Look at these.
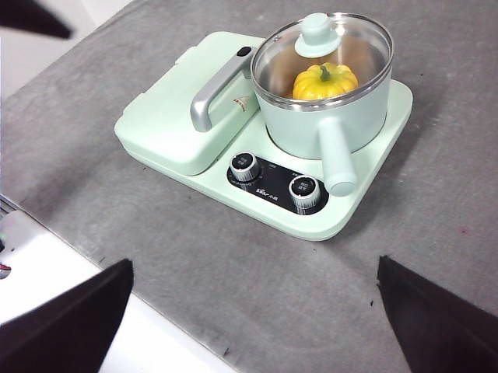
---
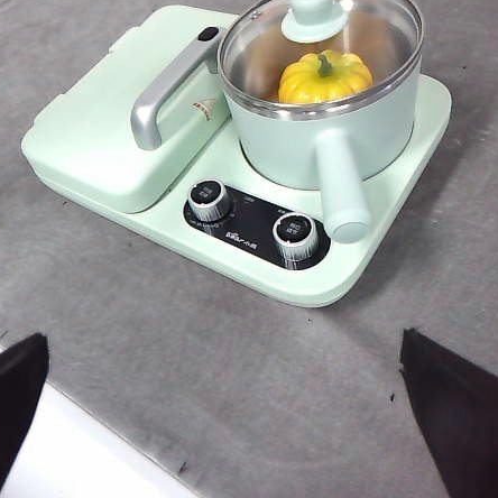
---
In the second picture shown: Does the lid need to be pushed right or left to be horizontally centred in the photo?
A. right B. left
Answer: B. left
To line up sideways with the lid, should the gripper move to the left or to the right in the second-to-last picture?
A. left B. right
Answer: B. right
